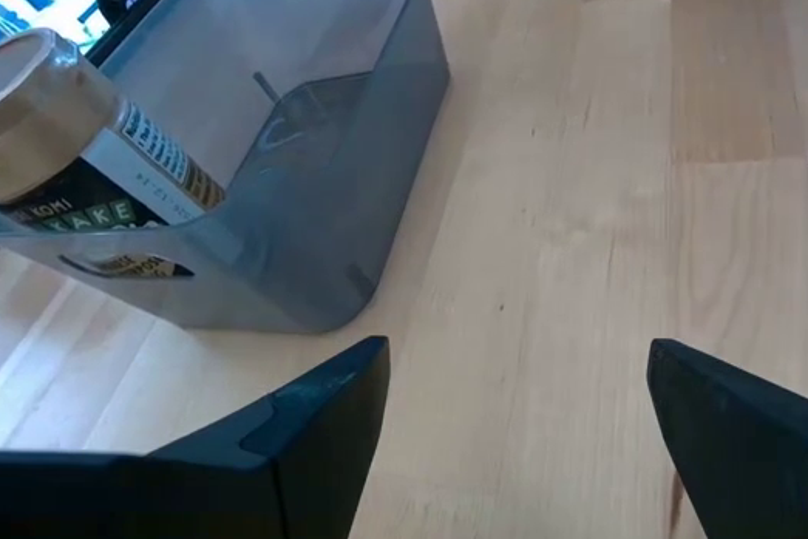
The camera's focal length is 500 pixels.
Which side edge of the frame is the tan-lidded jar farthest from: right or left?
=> Right.
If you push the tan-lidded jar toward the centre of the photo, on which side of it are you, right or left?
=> Left.
